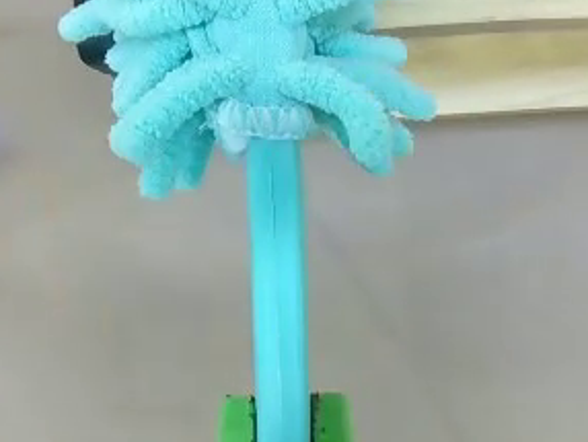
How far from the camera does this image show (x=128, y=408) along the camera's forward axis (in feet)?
1.838

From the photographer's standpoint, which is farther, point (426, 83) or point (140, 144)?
point (426, 83)

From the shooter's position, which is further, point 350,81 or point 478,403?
point 478,403

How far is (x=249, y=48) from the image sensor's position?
0.114 m

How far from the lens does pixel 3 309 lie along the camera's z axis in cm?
57.0

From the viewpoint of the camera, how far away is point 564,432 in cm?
52.6

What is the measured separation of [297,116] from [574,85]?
0.964 feet

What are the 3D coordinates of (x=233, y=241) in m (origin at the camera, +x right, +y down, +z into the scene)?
(-0.045, 0.015, 0.550)

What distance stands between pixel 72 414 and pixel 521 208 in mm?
383

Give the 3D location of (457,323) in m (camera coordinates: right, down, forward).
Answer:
(0.121, 0.075, 0.534)

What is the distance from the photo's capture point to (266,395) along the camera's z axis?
121mm

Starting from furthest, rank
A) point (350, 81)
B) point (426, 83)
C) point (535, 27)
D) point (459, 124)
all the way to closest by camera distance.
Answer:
point (459, 124) > point (426, 83) > point (535, 27) > point (350, 81)

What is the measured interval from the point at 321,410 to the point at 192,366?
441 millimetres

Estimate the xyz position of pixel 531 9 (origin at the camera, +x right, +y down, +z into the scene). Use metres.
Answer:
(0.066, -0.058, 0.192)

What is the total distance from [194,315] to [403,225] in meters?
0.171

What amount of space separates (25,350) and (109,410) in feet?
0.280

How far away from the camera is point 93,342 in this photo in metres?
0.562

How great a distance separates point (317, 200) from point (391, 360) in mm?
130

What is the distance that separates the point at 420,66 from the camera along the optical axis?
1.226 feet

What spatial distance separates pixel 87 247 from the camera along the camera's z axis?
0.561 m

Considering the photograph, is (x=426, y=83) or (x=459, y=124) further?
(x=459, y=124)

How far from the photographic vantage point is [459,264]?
1.749 ft

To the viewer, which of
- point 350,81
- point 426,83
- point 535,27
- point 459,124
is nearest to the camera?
point 350,81
